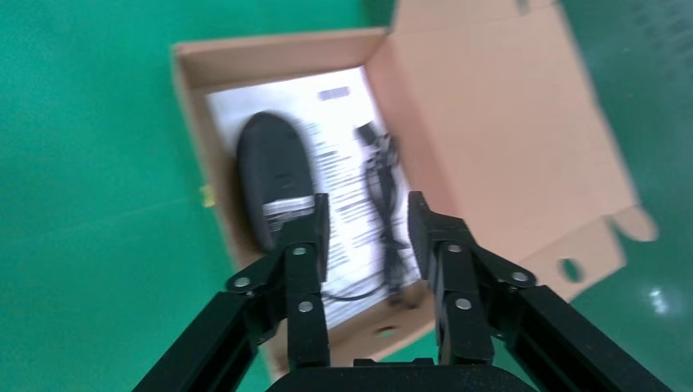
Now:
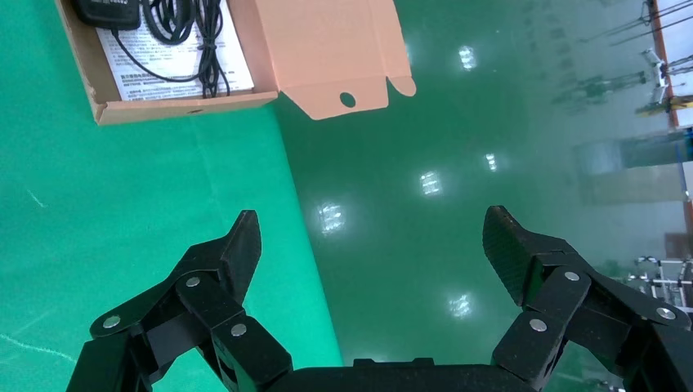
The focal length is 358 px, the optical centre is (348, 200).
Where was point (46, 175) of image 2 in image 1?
out of view
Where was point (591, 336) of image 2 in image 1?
on the gripper
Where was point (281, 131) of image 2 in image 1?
hidden
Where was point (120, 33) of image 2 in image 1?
hidden
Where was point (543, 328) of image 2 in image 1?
on the gripper
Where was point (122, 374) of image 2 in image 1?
on the gripper
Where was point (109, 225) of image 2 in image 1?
out of view
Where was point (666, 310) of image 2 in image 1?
on the gripper
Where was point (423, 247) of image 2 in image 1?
out of view
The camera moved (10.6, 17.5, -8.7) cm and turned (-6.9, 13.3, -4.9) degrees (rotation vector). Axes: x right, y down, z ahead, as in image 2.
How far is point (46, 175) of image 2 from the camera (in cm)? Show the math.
Same point in image 1: out of view, so can't triangulate
Depth ≈ 31.1 cm
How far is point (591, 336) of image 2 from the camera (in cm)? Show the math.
Same point in image 1: it moves with the camera, so can't triangulate
Depth ≈ 9.8 cm
